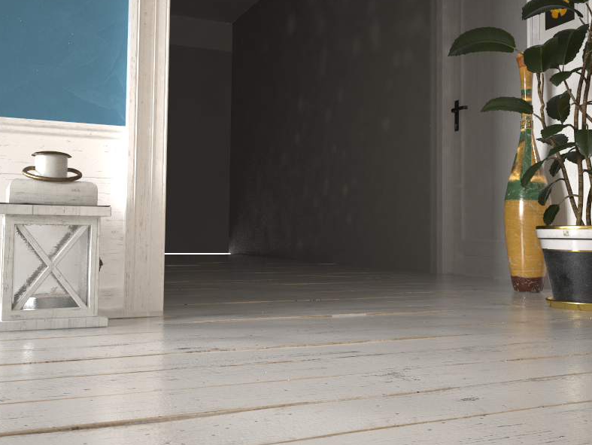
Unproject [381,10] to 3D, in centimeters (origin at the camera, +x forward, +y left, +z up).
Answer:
(519, -67, 167)

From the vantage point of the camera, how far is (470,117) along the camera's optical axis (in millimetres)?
4371

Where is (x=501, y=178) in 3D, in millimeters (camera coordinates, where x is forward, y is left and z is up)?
(4092, -1269, 275)

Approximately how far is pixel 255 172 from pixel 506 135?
13.4 ft

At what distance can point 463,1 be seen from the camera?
4446 mm

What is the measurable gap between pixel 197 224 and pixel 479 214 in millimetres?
4810

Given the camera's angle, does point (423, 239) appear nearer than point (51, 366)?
No

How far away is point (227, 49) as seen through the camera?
339 inches

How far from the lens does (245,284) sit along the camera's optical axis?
333cm

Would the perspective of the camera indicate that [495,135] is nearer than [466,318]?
No

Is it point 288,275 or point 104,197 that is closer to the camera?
point 104,197

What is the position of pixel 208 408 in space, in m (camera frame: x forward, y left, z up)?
(0.98, 0.13, -0.27)

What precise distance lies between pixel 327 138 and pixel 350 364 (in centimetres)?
480

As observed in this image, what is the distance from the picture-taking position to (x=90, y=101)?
213 cm

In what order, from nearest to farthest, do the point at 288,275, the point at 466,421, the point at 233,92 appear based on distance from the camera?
the point at 466,421 < the point at 288,275 < the point at 233,92

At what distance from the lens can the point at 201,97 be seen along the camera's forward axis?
8.46m

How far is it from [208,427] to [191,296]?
183 cm

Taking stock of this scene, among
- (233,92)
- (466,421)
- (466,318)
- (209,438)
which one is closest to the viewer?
(209,438)

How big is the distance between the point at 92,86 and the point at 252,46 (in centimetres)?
601

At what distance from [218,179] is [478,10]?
485 centimetres

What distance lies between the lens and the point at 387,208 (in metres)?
5.07

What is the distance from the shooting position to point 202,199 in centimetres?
846

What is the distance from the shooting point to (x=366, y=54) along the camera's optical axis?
539 centimetres
